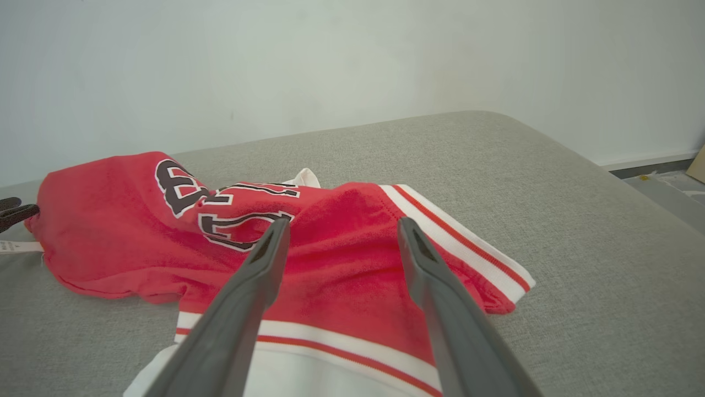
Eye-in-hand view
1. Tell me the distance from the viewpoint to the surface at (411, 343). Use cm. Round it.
~14 centimeters
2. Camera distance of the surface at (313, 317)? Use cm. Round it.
~16 centimeters
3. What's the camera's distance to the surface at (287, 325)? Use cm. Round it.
~16 centimeters
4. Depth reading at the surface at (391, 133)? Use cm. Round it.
~39 centimeters
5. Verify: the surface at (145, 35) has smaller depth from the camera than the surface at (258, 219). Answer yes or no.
no
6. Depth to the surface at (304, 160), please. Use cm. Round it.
~33 centimeters
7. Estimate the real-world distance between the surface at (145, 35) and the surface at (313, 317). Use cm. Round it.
~62 centimeters
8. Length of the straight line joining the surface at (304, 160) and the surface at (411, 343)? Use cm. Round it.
~25 centimeters
